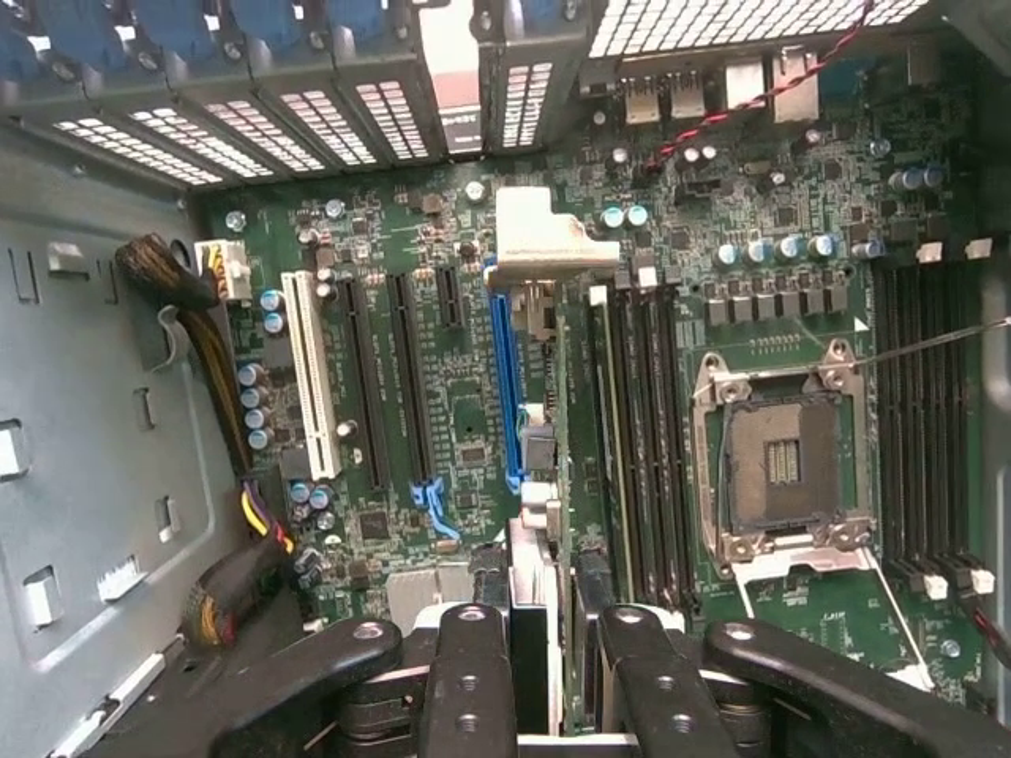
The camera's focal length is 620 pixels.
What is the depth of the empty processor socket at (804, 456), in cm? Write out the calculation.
Physical size ≈ 7.7 cm
Edge pixels: (696, 465), (867, 452)
Size in pixels = √((867 - 696)² + (465 - 452)²) = 171 px
Distance = focal length × physical size / size in pixels = 620 × 7.7 / 171 = 27.9 cm
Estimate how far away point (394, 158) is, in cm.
23.9
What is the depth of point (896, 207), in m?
0.261
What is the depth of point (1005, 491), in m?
0.268
